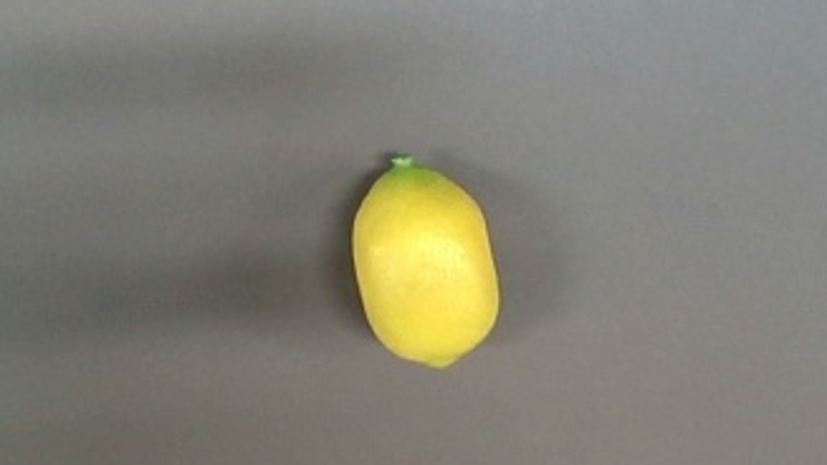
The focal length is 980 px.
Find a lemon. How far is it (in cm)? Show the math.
Location: (426, 266)
Endpoints: (403, 159), (444, 364)
Apparent span = √((444 - 403)² + (364 - 159)²) = 209 px
Real span ≈ 9.1 cm
Depth = focal length × real span / apparent span = 980 × 9.1 / 209 = 42.7 cm
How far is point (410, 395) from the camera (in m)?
0.479
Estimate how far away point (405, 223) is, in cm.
40.9
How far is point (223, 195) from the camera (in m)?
0.452
